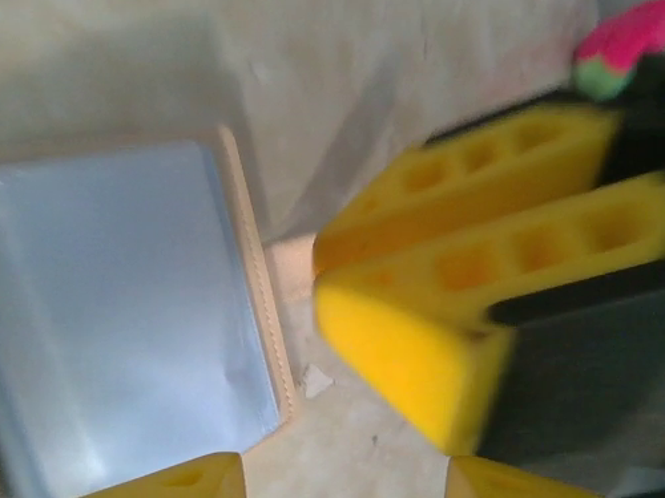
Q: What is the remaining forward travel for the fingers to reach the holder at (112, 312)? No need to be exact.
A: 5 centimetres
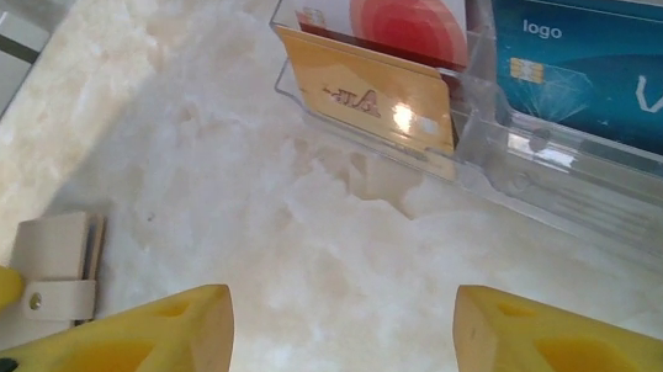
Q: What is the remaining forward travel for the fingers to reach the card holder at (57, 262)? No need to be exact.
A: 16 centimetres
